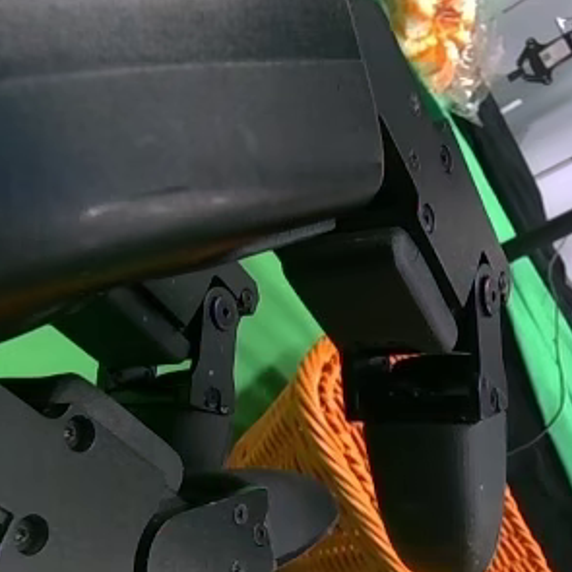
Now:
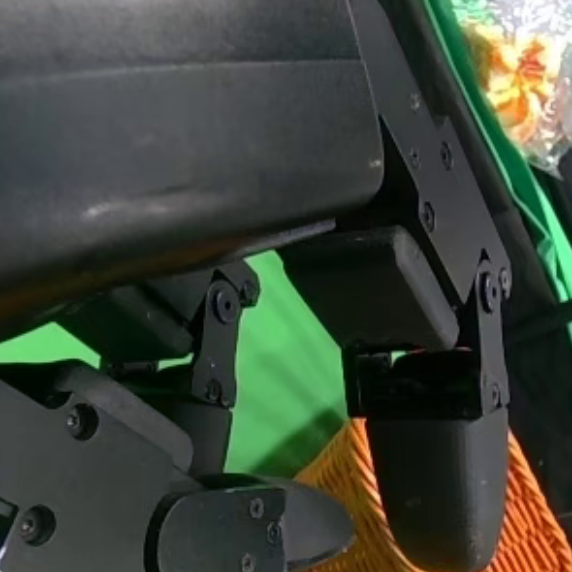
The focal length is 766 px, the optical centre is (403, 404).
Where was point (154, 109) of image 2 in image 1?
on the gripper
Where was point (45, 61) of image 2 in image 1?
on the gripper
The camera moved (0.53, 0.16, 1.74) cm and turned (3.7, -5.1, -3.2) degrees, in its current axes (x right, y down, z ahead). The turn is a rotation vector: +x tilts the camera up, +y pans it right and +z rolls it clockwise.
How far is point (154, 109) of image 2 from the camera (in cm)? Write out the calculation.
Same point in image 1: it moves with the camera, so can't triangulate
Depth by eye ≈ 6.3 cm
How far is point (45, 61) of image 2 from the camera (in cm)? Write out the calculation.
Same point in image 1: it moves with the camera, so can't triangulate
Depth by eye ≈ 5.5 cm
